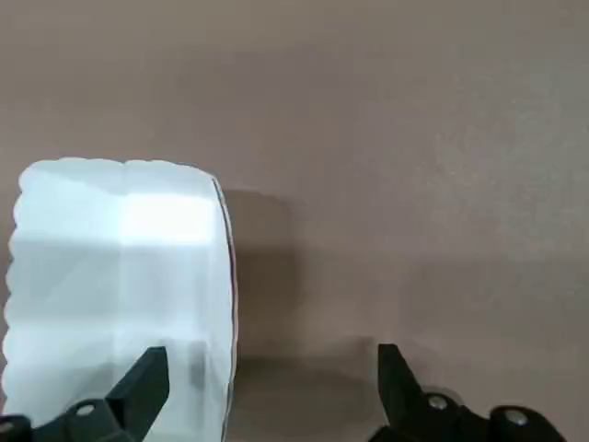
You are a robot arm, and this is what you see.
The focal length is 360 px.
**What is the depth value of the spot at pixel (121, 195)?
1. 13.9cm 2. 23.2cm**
1.

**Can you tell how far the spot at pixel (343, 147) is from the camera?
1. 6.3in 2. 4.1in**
1.

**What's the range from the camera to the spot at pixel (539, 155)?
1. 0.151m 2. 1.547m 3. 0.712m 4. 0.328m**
1.

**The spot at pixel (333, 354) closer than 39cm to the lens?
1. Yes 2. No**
1.

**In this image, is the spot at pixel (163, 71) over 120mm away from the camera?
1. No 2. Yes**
2.

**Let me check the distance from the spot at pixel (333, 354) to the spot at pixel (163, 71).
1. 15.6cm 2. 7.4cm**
1.

